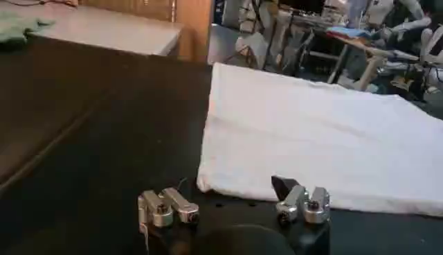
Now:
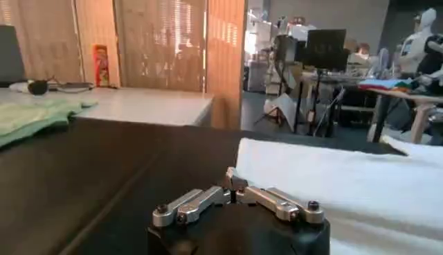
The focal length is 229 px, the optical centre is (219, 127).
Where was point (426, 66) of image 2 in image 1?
[391, 18]
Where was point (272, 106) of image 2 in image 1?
[243, 44]
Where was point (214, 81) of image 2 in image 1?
[184, 10]
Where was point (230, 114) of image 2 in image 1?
[198, 49]
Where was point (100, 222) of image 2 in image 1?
[77, 126]
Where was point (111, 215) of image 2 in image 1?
[86, 122]
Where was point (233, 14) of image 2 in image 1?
out of view
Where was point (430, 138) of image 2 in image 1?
[376, 88]
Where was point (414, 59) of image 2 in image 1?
[382, 10]
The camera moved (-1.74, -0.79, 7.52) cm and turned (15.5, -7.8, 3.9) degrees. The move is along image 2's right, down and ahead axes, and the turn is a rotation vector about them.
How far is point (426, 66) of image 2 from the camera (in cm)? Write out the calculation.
Same point in image 1: (391, 18)
Lens distortion: small
With the camera's turn undone = (391, 18) rotated by (-15.5, 7.8, -3.9) degrees = (419, 67)
Shift in x = 419 - 426 = -7 px, too small to triangulate
Estimated depth: about 256.7 cm
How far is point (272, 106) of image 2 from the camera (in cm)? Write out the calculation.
Same point in image 1: (243, 44)
Lens distortion: small
With the camera's turn undone = (243, 44) rotated by (-15.5, 7.8, -3.9) degrees = (269, 106)
Shift in x = 269 - 272 = -3 px, too small to triangulate
Estimated depth: about 371.1 cm
